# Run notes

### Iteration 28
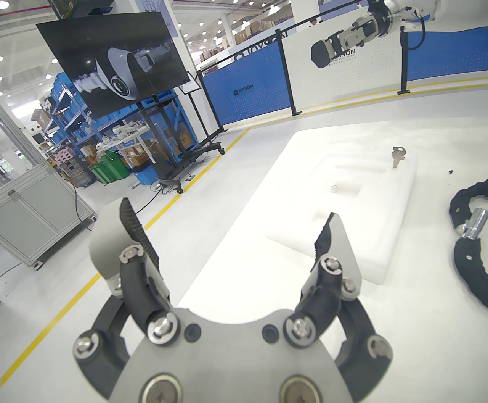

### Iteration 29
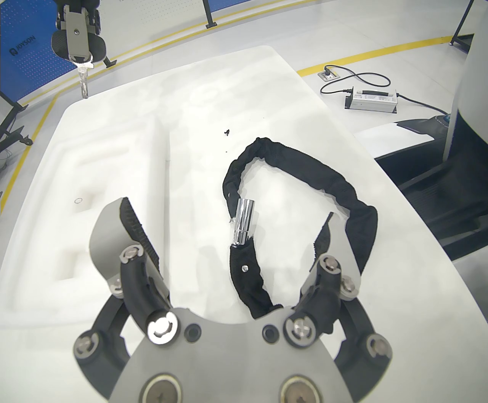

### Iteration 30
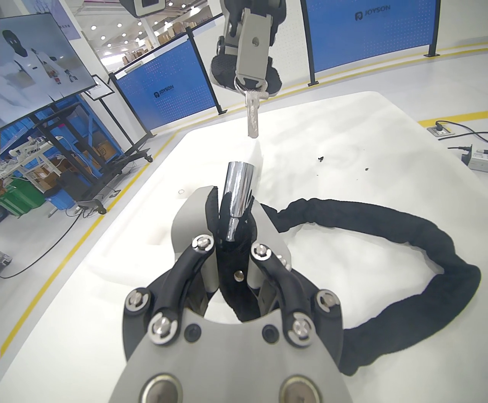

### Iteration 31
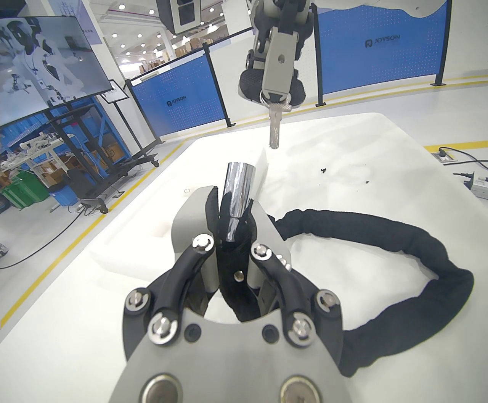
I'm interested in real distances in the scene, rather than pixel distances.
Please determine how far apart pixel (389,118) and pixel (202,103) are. 257 centimetres
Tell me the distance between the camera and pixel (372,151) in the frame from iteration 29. 54 centimetres
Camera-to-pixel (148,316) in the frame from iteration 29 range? 6 centimetres
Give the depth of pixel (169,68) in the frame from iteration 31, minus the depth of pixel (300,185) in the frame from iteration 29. 252 centimetres
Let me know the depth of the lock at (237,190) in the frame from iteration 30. 11 centimetres
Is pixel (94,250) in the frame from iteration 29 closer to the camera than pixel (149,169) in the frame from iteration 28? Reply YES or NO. YES
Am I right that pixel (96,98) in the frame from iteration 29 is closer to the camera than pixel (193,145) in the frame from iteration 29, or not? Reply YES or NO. NO
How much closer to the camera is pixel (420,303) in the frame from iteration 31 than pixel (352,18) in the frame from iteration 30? 180 centimetres
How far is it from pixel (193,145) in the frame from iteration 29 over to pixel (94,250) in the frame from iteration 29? 27 centimetres
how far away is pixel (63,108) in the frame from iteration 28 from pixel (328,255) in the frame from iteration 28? 469 centimetres
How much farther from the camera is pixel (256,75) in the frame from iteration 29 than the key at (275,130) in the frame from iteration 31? 26 centimetres
